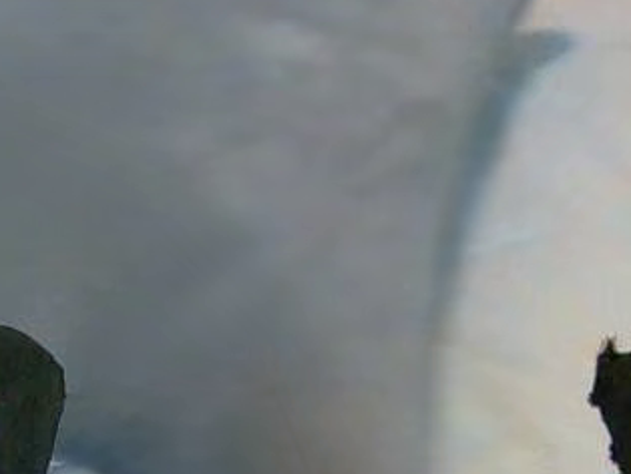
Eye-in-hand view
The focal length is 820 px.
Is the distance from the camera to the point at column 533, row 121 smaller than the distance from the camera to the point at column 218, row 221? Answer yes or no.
No.

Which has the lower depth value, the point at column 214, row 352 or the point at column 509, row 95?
The nearer to the camera, of the point at column 214, row 352 and the point at column 509, row 95, is the point at column 214, row 352.

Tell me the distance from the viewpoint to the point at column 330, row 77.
From where the picture was taken, the point at column 330, row 77 is about 10.3 inches away.

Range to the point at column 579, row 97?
The picture puts the point at column 579, row 97 at a depth of 18.5 inches.

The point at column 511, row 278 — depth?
The distance between the lens and the point at column 511, row 278 is 14.0 inches.

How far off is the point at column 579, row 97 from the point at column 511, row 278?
A string stretched from the point at column 511, row 278 to the point at column 579, row 97 would measure 6.3 inches.

